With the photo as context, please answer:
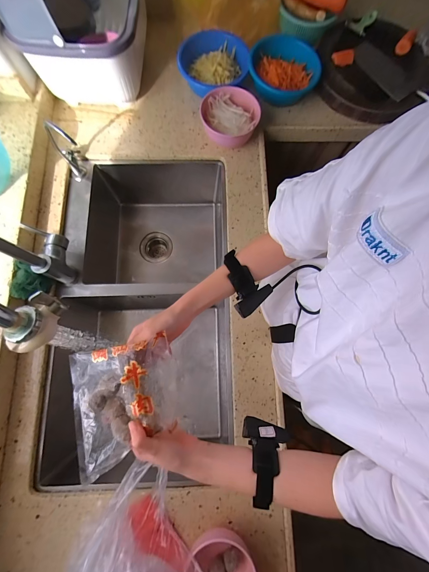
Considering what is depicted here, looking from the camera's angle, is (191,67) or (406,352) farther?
(191,67)

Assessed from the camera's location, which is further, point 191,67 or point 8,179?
point 191,67

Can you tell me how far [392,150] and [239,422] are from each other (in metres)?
0.540

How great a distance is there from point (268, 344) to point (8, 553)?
0.650 meters

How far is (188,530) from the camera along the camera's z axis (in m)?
0.506

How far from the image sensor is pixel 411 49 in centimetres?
73.6

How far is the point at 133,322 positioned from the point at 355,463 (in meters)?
0.675

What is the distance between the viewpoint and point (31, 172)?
62.4 centimetres

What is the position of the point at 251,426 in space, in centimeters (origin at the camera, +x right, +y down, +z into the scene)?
(5.9, 22.4, 40.5)

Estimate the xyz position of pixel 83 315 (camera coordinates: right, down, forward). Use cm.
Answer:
(-40.3, 9.1, 77.5)

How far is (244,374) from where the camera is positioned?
0.569m

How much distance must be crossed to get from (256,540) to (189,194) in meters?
0.909

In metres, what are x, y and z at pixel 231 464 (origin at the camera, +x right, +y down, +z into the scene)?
(0.024, 0.243, 0.347)

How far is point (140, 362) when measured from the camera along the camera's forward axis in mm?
345

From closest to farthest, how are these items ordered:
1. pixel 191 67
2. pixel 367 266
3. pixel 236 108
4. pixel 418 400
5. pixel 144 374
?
pixel 418 400 < pixel 367 266 < pixel 144 374 < pixel 236 108 < pixel 191 67

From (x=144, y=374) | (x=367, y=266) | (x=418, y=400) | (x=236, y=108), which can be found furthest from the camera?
(x=236, y=108)

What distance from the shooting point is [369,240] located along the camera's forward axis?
0.733 ft

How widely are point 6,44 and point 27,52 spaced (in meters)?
0.041

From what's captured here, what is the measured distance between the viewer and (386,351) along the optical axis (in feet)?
0.748

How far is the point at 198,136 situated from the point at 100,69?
270 millimetres

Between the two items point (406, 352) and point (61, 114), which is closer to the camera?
point (406, 352)

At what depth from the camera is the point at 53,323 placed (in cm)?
34.6

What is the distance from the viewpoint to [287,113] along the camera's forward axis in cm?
74.2
